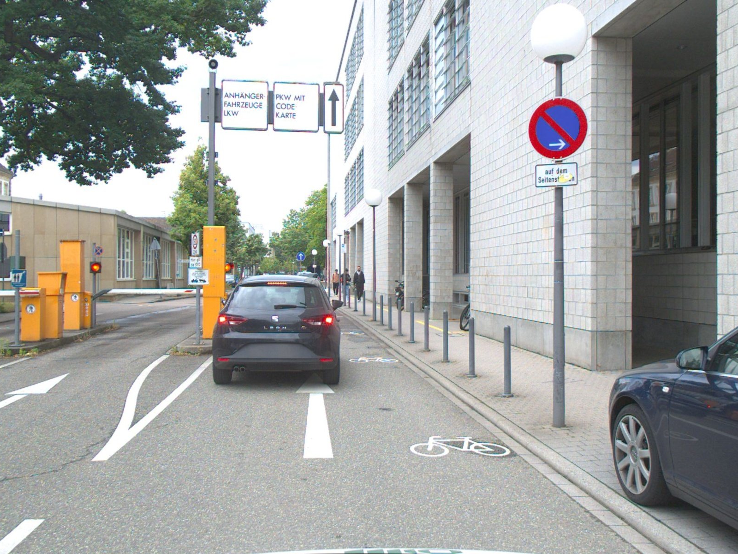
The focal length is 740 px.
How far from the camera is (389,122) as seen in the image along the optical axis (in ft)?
112

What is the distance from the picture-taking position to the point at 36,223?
42432 millimetres

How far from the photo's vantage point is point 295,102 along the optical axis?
658 inches

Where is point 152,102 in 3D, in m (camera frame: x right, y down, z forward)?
(-7.75, -5.96, 26.60)

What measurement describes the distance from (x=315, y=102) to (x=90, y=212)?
29.9 metres

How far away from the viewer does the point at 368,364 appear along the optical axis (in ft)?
41.5

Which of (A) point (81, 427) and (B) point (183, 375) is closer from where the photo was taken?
(A) point (81, 427)

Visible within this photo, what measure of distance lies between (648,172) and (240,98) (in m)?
9.24

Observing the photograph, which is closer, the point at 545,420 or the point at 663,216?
the point at 545,420

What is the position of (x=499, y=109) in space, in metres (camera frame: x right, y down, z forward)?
(2.83, -3.45, 16.14)

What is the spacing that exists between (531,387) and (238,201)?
52914mm

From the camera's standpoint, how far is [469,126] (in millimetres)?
18770

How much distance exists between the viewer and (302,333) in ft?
31.4

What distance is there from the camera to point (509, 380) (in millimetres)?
10410

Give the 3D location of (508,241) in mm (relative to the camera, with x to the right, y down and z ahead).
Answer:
(2884, -700, 15357)

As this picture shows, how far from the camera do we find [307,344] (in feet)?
31.1

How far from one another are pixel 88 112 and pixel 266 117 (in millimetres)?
14797

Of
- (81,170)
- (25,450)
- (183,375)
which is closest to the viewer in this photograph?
(25,450)

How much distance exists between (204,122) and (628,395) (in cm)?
1323

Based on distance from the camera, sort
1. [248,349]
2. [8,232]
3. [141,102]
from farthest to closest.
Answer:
1. [8,232]
2. [141,102]
3. [248,349]

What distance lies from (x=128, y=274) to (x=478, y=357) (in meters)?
40.2

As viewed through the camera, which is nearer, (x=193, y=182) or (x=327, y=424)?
(x=327, y=424)

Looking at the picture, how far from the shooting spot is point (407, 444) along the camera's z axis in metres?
6.75
